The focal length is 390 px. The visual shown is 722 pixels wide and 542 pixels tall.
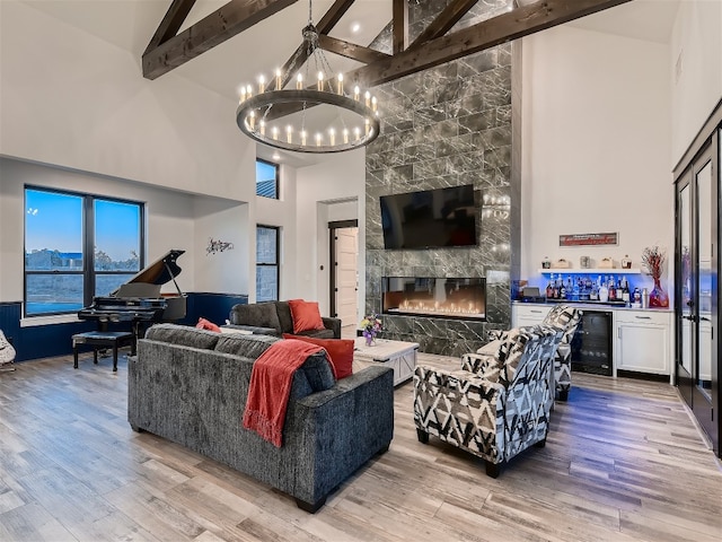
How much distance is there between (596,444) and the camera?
3158 millimetres

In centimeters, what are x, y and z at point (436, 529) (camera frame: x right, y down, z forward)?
(41, 140, 212)

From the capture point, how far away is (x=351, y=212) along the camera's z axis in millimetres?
8930

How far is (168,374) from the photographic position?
296 cm

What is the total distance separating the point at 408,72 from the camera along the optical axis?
5742 millimetres

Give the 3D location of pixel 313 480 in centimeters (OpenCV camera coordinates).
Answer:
(-27, 118, 220)

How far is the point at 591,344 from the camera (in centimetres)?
525

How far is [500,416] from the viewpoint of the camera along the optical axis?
2.59 m

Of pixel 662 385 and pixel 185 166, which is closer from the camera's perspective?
pixel 662 385

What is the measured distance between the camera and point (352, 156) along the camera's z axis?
8195 millimetres

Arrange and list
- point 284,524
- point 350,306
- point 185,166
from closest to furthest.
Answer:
point 284,524 < point 185,166 < point 350,306

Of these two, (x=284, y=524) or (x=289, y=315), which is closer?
(x=284, y=524)

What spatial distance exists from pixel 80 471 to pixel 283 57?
669 centimetres

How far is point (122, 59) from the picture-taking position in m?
5.60

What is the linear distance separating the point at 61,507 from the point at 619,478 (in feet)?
11.5

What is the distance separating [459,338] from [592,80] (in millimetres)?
4317

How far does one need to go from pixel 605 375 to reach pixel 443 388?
347 cm

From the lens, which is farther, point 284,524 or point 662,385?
point 662,385

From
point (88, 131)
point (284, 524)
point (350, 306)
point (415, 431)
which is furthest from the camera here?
point (350, 306)

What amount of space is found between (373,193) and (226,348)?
16.3 feet

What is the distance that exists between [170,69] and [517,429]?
20.4 ft

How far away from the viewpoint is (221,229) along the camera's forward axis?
25.4 ft

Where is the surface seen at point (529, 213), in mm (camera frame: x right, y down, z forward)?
(2701, -912, 6270)
